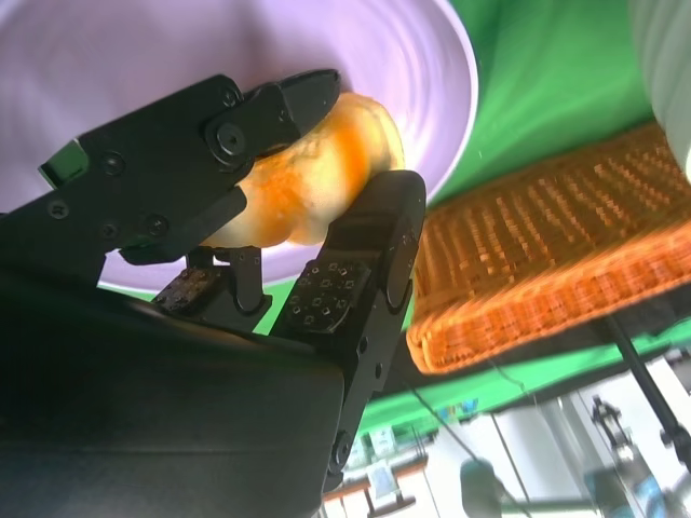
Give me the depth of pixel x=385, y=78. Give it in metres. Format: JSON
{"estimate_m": 0.175}
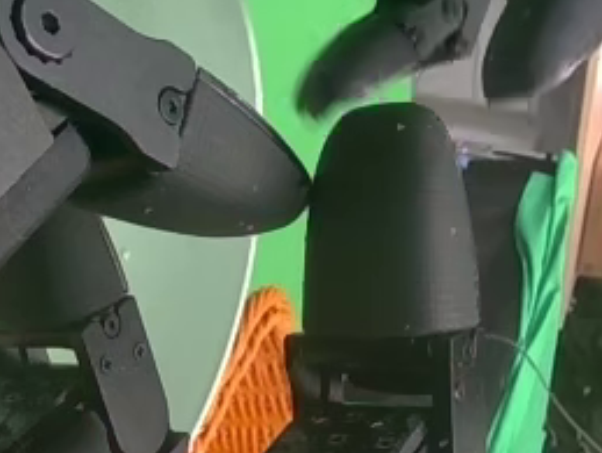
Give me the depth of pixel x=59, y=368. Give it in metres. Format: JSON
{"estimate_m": 0.194}
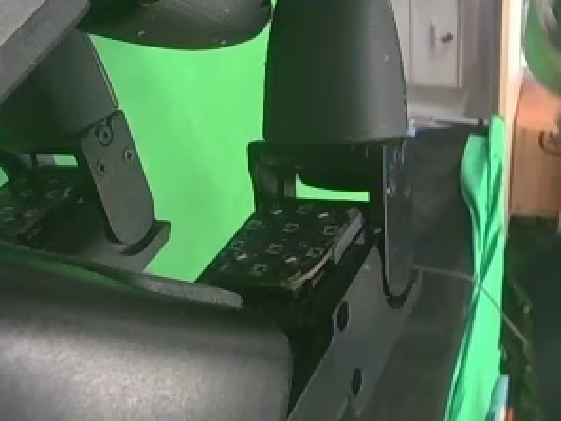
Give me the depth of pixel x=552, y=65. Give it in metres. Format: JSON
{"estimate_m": 0.261}
